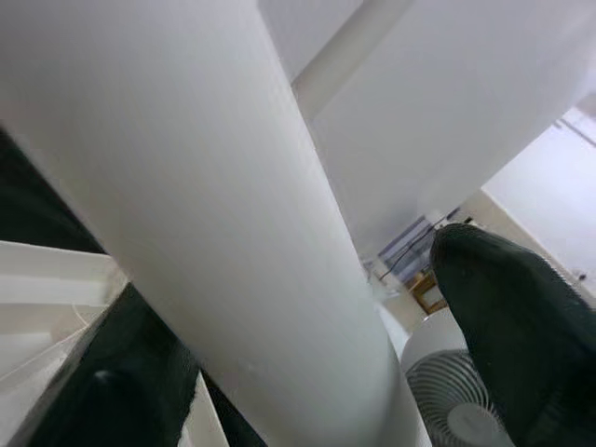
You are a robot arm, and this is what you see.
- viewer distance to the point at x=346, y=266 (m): 0.061
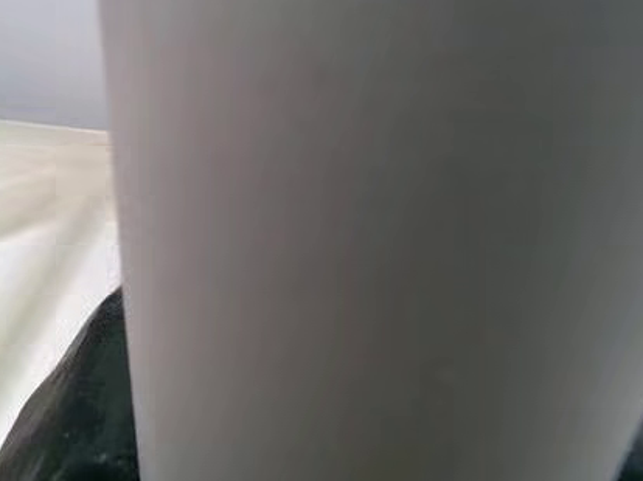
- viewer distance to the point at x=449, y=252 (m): 0.047
